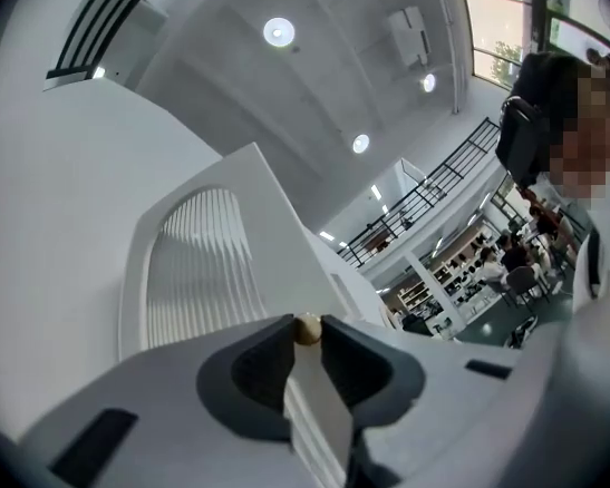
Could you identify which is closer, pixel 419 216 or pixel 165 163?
pixel 165 163

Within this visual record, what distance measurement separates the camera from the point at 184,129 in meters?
1.234

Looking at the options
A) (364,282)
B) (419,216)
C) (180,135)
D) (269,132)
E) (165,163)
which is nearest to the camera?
(165,163)

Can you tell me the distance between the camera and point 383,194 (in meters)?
5.612

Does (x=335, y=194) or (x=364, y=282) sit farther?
(x=335, y=194)

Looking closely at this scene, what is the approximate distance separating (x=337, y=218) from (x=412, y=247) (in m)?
2.792

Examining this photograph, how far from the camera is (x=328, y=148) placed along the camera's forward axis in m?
4.468

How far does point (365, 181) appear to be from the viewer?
5.424 meters

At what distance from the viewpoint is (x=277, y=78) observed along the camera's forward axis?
108.23 inches

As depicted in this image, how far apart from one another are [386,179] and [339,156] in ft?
6.185

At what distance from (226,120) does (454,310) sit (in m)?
6.980

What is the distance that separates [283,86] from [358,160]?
3.201 metres

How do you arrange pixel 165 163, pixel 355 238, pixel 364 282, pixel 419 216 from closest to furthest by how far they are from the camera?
1. pixel 165 163
2. pixel 364 282
3. pixel 419 216
4. pixel 355 238

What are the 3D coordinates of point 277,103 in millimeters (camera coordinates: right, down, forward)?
(-685, -3302, 3183)

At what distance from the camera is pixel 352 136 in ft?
14.067

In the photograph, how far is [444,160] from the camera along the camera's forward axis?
4018mm

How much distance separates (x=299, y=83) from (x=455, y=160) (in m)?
5.032

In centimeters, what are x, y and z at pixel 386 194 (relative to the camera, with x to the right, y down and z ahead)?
(299.1, -180.9, 562.7)

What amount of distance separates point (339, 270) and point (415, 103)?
5.787 meters

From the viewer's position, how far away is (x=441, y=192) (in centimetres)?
405.7

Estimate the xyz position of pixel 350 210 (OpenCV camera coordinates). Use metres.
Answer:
(1.629, -1.209, 5.774)

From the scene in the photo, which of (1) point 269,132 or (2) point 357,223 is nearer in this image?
(1) point 269,132

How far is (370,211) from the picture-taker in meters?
6.006
